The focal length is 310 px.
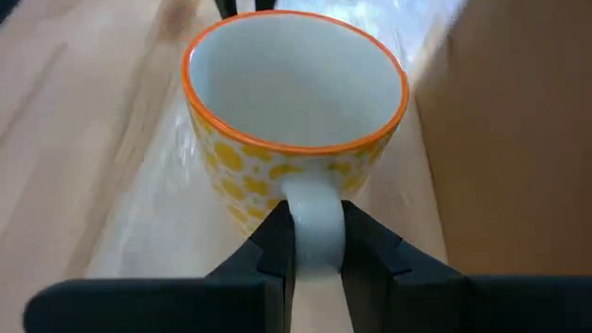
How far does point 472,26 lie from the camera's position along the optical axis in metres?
0.212

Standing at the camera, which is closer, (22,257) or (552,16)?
(552,16)

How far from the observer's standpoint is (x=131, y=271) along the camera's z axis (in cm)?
21.0

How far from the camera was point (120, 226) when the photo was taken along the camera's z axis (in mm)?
224

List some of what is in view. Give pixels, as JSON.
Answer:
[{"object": "white mug", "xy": [294, 137]}]

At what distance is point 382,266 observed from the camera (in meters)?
0.063

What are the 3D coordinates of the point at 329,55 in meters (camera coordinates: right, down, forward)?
(0.015, -0.050, 0.136)

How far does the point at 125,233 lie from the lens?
0.727ft

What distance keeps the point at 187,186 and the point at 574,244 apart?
0.237m

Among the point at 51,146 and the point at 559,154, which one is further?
the point at 51,146

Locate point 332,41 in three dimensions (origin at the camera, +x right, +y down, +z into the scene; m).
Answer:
(0.016, -0.055, 0.134)

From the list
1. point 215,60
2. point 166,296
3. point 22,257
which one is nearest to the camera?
point 166,296

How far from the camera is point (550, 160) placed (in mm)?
149

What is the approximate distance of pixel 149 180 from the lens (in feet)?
0.794

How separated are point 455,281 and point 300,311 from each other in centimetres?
18.7

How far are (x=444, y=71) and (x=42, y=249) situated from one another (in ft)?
1.089

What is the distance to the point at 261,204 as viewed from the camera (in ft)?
0.366

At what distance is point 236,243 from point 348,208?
14.8 cm
